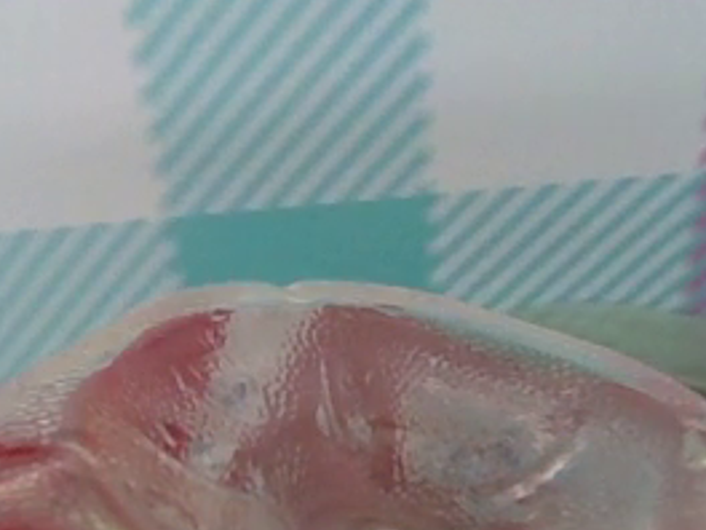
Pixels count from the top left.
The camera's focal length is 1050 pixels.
(1) Estimate the camera's range to the surface at (298, 129). (Unit: centimeters)
Solution: About 33.7 cm.
(2) The surface at (351, 239) is how far from the camera in centimeters?
Solution: About 35.8 cm.
(3) i need the depth for the surface at (383, 25)
(Unit: centimeters)
Solution: About 32.1 cm.
(4) Compute the depth of the surface at (592, 220) in camera coordinates. (Unit: centimeters)
Solution: About 35.9 cm.
(5) Determine whether the surface at (426, 220) is located at a distance greater than 82 cm from the camera.
Solution: No.
(6) Compute the depth of the surface at (271, 277) in camera coordinates. (Unit: centimeters)
Solution: About 36.4 cm.
(7) How much is the distance from the surface at (426, 220) to the surface at (14, 247) in centimeters?
Solution: About 14.0 cm.
(8) How far is the surface at (14, 247) from where the picture was taken in centimeters?
Solution: About 35.3 cm.
